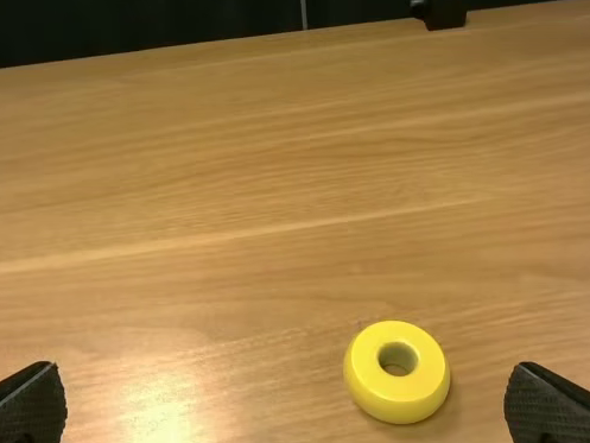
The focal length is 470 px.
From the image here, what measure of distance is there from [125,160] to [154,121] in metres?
0.06

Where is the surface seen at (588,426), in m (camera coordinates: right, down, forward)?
(0.040, 0.028, 0.064)

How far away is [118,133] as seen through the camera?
41.8 cm

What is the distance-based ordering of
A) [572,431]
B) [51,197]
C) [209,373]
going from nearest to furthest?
[572,431] → [209,373] → [51,197]

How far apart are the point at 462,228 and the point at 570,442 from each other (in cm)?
25.1

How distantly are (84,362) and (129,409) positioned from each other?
4.1 centimetres

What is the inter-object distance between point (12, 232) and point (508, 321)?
0.33m

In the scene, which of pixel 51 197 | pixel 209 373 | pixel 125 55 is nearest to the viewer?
pixel 209 373

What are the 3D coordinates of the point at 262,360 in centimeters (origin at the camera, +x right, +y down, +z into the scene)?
(-1.7, 7.2, 23.8)

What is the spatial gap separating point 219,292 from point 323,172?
13.3cm

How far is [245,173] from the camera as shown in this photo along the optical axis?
361mm

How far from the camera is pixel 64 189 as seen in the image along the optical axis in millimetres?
357

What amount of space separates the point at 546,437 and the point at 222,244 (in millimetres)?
250

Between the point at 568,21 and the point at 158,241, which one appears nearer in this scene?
the point at 158,241

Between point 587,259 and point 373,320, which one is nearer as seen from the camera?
point 373,320

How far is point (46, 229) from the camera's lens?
322 mm

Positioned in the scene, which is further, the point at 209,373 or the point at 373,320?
the point at 373,320

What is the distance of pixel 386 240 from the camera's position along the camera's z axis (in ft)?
0.98

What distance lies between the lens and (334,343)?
244 mm

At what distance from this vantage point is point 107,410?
22.0 centimetres

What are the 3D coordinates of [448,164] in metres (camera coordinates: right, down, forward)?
(0.116, -0.043, 0.357)

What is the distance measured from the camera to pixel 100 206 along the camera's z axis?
1.114 feet

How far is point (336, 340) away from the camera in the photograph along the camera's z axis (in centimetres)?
24.5
